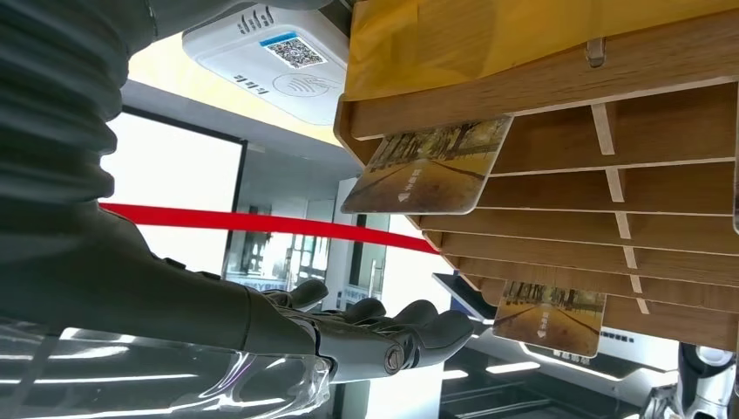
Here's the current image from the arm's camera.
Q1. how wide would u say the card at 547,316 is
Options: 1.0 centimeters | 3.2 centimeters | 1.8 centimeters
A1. 3.2 centimeters

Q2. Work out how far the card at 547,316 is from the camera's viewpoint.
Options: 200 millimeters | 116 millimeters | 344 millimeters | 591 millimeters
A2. 200 millimeters

